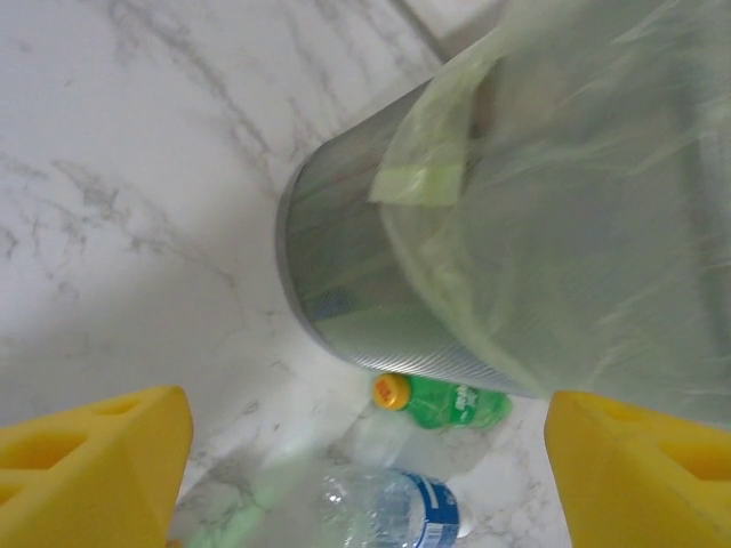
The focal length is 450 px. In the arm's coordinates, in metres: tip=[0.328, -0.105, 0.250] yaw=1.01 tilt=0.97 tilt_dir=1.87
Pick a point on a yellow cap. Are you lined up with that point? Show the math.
Yellow cap: pixel (392, 388)
Spot straight below the gripper: (99, 365)
Gap right in the image ~ 0.207 m
Gap up in the image ~ -0.021 m
Image right, in the arm's axes = (cos(yaw), sin(yaw)) = (cos(1.01), sin(1.01)) = (0.532, 0.847)
Image up, in the arm's axes = (-sin(yaw), cos(yaw)) = (-0.847, 0.532)
Move = gap right * image right + gap up * image up = 0.207 * (0.532, 0.847) + (-0.021) * (-0.847, 0.532) = (0.128, 0.164) m
Goal = tip + move = (0.328, -0.105) + (0.128, 0.164) = (0.456, 0.059) m
Distance to move = sqrt(0.128**2 + 0.164**2) = 0.208 m
Lined up (within 0.02 m)? 0.208 >= 0.02, so no
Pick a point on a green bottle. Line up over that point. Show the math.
Green bottle: pixel (438, 404)
Spot straight below the gripper: (99, 365)
Gap right in the image ~ 0.253 m
Gap up in the image ~ -0.037 m
Image right, in the arm's axes = (cos(yaw), sin(yaw)) = (cos(1.01), sin(1.01)) = (0.532, 0.847)
Image up, in the arm's axes = (-sin(yaw), cos(yaw)) = (-0.847, 0.532)
Move = gap right * image right + gap up * image up = 0.253 * (0.532, 0.847) + (-0.037) * (-0.847, 0.532) = (0.166, 0.195) m
Goal = tip + move = (0.328, -0.105) + (0.166, 0.195) = (0.494, 0.090) m
Distance to move = sqrt(0.166**2 + 0.195**2) = 0.256 m
Lined up already (within 0.02 m)? 0.256 >= 0.02, so no
